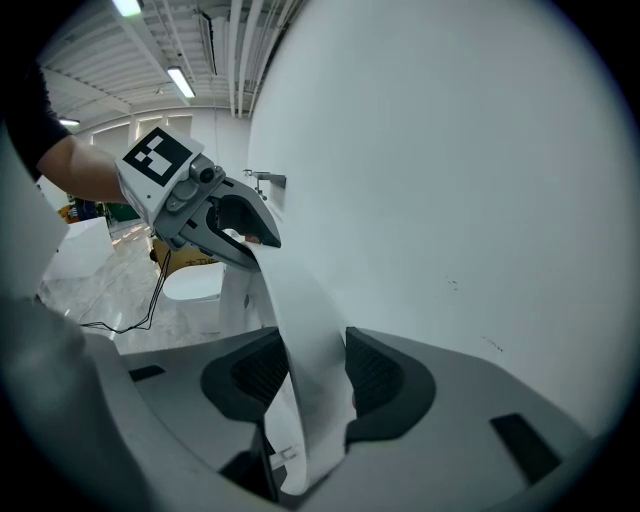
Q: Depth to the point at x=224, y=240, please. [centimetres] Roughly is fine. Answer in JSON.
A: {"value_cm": 14}
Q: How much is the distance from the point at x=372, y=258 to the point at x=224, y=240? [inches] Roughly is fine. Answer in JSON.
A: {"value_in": 8}
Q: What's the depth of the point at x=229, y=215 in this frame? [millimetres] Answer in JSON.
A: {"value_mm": 180}
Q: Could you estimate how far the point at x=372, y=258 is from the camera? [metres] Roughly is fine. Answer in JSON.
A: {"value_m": 0.22}
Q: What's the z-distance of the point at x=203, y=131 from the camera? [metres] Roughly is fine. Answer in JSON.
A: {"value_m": 2.74}
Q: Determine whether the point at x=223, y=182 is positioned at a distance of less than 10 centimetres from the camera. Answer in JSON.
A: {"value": false}
